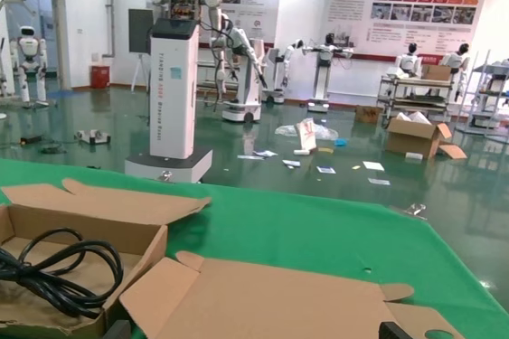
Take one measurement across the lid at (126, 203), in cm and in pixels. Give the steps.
Real size ≈ 30.6 cm
Edge pixels: (2, 187), (194, 213)
Size in the image = √((194 - 2)² + (213 - 187)²) = 194 px
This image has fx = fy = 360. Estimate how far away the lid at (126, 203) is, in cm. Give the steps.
Distance = focal length × real size / size in the image = 360 × 30.6 / 194 = 56.8 cm
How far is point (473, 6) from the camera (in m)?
6.044
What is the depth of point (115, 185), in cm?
75.3
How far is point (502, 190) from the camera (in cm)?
352.6
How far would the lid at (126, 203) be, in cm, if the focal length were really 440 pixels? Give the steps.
Distance = focal length × real size / size in the image = 440 × 30.6 / 194 = 69.4 cm
